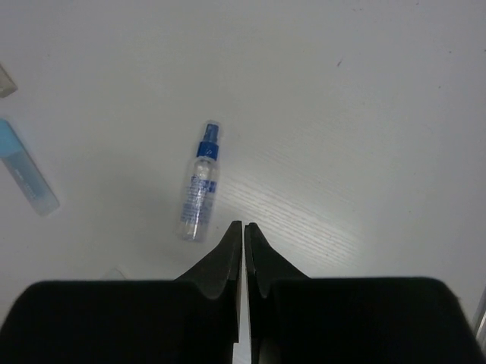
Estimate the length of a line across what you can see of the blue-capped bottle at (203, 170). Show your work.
Real size ≈ 13.3 cm
Edges: (190, 240), (213, 121)
Size in pixels = sqrt((213 - 190)^2 + (240 - 121)^2) = 121 px
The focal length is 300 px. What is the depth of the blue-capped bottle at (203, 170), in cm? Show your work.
Distance from the camera = focal length * real size / size in pixels = 300 * 13.3 / 121 = 33.0 cm
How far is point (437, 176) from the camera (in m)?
0.35
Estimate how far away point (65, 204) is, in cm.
32.7
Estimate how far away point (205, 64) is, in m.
0.35
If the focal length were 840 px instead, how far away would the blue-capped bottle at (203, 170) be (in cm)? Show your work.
Distance from the camera = focal length * real size / size in pixels = 840 * 13.3 / 121 = 92.3 cm
